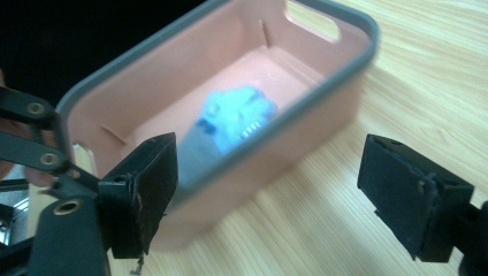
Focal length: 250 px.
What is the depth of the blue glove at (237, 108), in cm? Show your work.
Actual span ≈ 7.6 cm
Opposite edges: (208, 135), (259, 89)
Apparent span = √((259 - 208)² + (135 - 89)²) = 69 px
Distance = focal length · actual span / apparent span = 250 · 7.6 / 69 = 27.5 cm
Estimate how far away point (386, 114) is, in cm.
24.0
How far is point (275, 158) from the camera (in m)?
0.206
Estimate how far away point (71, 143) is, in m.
0.239
